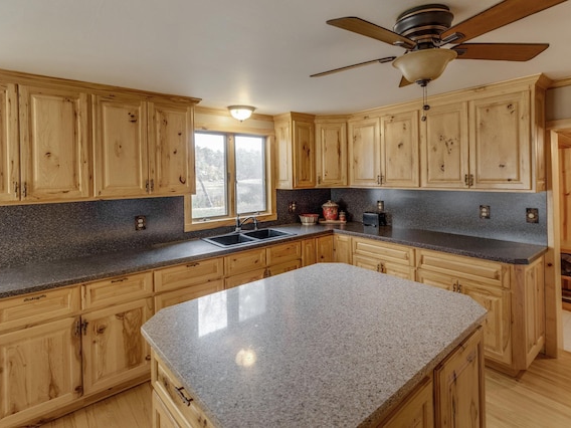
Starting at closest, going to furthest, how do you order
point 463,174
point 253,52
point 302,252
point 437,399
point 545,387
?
point 437,399 → point 253,52 → point 545,387 → point 463,174 → point 302,252

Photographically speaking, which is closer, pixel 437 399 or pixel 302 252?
pixel 437 399

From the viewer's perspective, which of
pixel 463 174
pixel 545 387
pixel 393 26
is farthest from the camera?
pixel 463 174

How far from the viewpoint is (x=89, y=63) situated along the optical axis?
203cm

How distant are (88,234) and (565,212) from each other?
524 cm

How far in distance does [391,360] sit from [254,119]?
3075mm

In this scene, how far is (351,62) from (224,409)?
1.97 metres

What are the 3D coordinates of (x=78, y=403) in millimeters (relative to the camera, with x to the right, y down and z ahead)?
(-1366, 1254, 2207)

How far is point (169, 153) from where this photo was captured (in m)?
2.81

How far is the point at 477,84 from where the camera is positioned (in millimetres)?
2617

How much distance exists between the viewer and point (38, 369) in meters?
2.05

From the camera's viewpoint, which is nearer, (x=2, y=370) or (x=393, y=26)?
(x=393, y=26)

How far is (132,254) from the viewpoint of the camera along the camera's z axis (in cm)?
269

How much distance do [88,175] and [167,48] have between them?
45.7 inches

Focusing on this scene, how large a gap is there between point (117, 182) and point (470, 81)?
2833 millimetres

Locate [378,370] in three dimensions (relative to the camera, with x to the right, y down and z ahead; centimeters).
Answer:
(30, 50, 105)

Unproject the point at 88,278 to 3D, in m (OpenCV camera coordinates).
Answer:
(-1.28, 0.42, 2.17)

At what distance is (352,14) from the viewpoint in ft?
4.85

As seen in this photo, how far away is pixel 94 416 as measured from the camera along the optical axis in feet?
7.12

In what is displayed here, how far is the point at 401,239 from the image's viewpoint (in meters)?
3.03

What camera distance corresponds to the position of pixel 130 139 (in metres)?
2.60

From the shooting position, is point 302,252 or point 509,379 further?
point 302,252

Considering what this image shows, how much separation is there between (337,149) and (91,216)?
2577 millimetres
